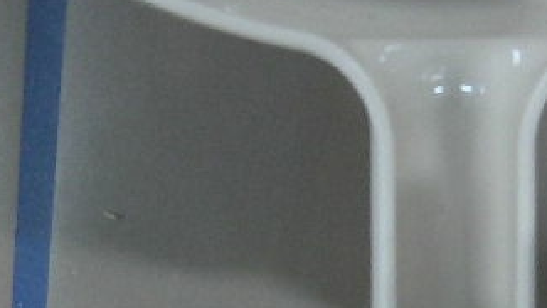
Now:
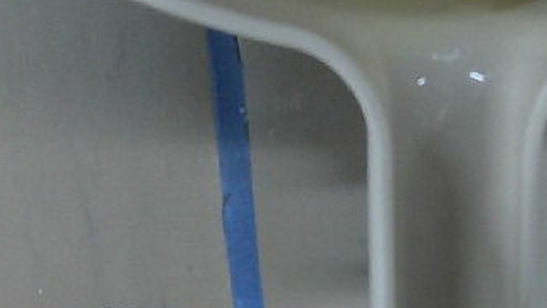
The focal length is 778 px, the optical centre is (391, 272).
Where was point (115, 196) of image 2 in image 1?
out of view
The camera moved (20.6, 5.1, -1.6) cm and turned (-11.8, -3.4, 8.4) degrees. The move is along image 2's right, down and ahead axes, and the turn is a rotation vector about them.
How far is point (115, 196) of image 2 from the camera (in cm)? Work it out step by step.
In image 1: out of view, so can't triangulate
Estimated depth ≈ 24.1 cm
